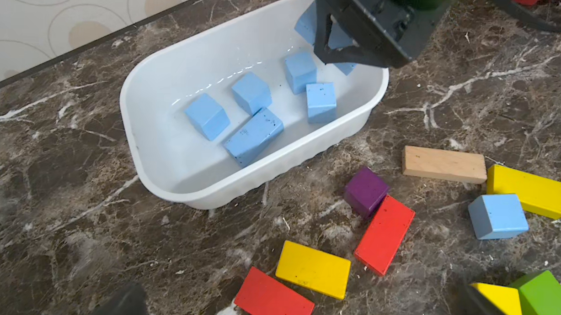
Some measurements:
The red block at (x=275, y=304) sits 0.18 m from the gripper's fingertips.
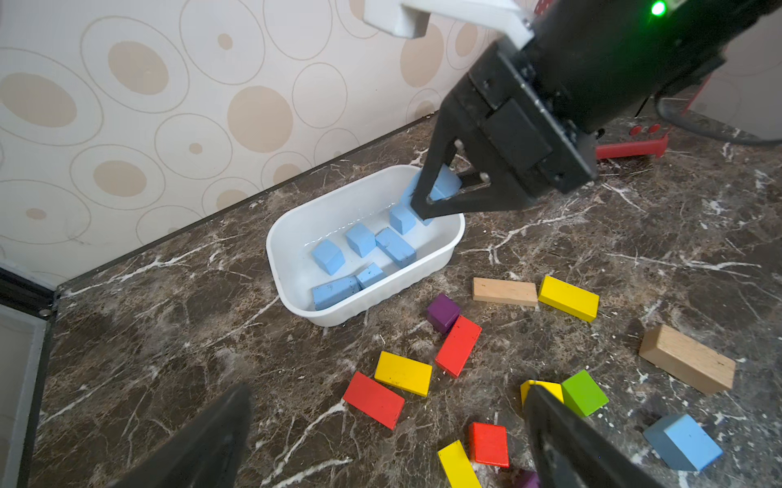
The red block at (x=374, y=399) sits 0.22 m from the gripper's fingertips.
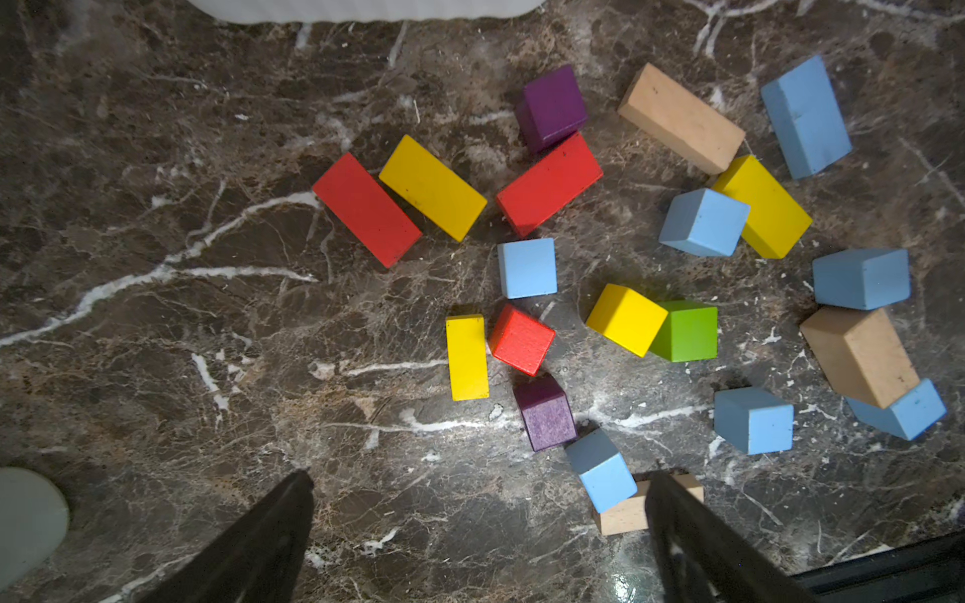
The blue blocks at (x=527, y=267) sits 0.12 m from the gripper's fingertips.
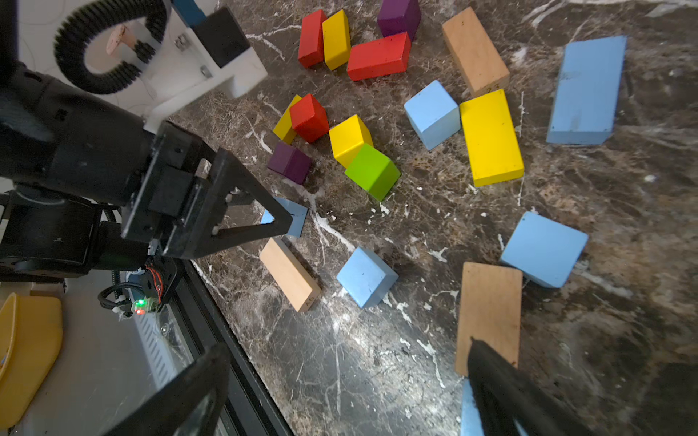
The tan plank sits 0.09 m from the gripper's fingertips.
